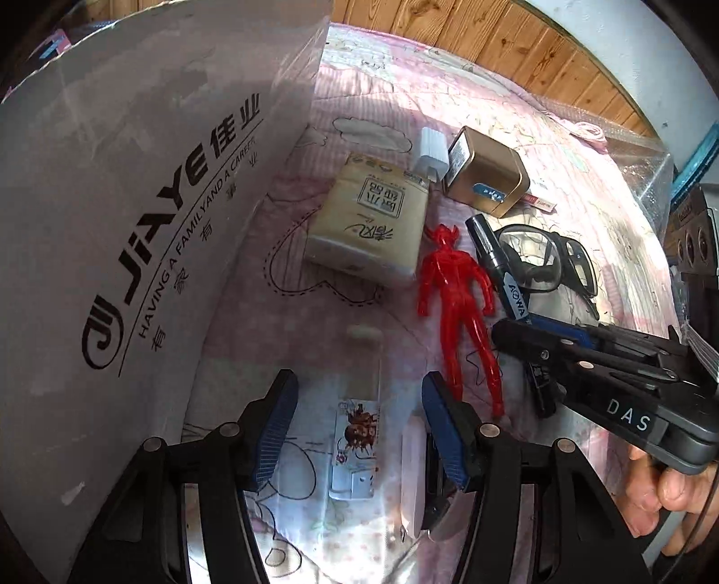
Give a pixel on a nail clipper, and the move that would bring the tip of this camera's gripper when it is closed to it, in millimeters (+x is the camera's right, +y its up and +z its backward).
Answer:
[417, 476], offset (24, -36, 34)

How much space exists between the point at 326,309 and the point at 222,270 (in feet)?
0.179

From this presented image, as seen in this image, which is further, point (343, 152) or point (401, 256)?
point (343, 152)

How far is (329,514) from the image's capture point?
0.099 metres

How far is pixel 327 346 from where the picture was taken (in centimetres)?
13.0

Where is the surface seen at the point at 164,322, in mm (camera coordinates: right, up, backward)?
(-63, -6, -74)

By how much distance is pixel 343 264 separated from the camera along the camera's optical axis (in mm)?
136

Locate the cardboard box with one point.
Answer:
(134, 224)

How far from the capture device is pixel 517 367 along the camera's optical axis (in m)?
0.149

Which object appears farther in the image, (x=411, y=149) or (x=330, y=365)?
(x=411, y=149)

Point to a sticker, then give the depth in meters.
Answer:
(359, 404), 0.119 meters

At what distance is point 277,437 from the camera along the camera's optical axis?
88 mm

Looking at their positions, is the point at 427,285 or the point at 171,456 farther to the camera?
the point at 427,285

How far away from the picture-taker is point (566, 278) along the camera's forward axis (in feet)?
0.607

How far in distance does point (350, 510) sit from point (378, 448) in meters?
0.034

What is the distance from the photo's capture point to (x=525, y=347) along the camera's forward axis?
125 mm

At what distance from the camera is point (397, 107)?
0.230 m

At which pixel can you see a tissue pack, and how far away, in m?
[372,224], 0.132 m

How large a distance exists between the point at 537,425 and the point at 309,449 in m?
0.140

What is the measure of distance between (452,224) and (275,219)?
0.384 ft

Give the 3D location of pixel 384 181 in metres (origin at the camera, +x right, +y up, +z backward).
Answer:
(0.014, 0.070, -0.145)
